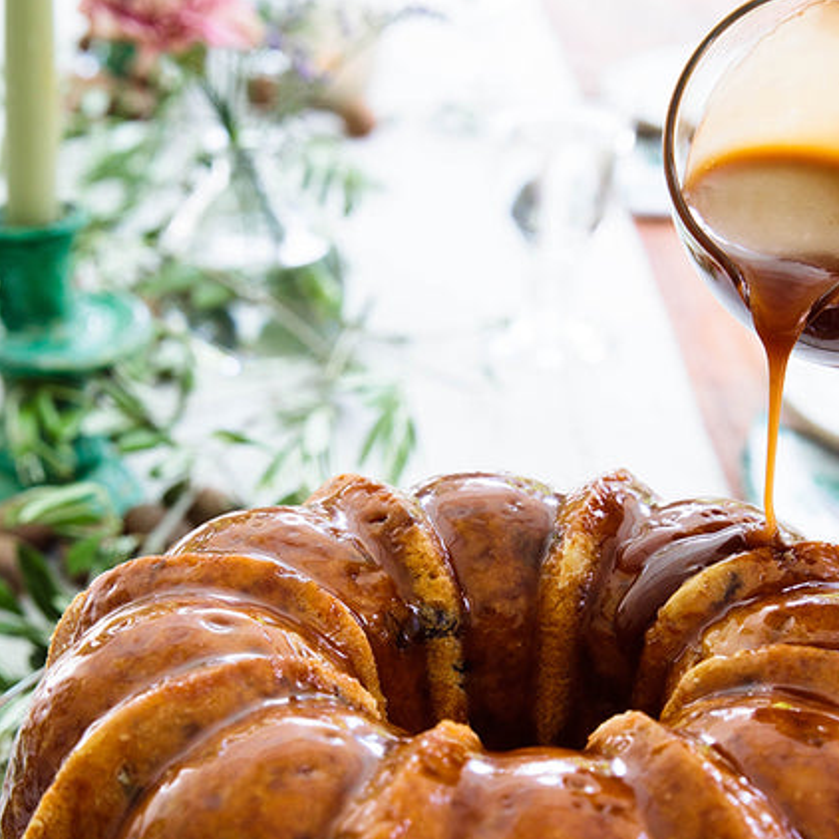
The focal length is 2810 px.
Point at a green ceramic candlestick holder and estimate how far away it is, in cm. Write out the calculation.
Position in the image: (44, 344)
Edges: (22, 227), (64, 476)
Size in the image = sqrt((64 - 22)**2 + (476 - 227)**2) = 253 px
Actual size ~ 9.5 cm
Depth = focal length * actual size / size in the image = 2810 * 9.5 / 253 = 105.5 cm
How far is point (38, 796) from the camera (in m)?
0.74
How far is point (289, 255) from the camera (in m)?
1.26
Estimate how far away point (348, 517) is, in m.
0.83
